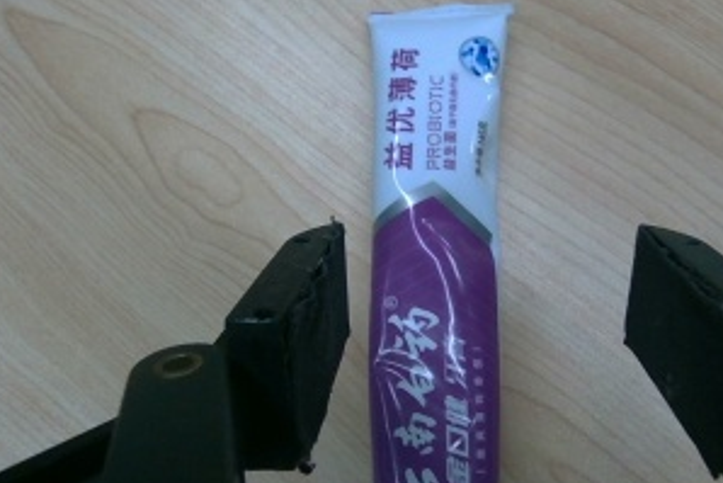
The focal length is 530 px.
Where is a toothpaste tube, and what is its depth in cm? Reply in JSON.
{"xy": [437, 44], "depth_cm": 15.4}
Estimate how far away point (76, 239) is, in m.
0.16
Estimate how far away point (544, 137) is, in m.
0.17
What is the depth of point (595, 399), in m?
0.15
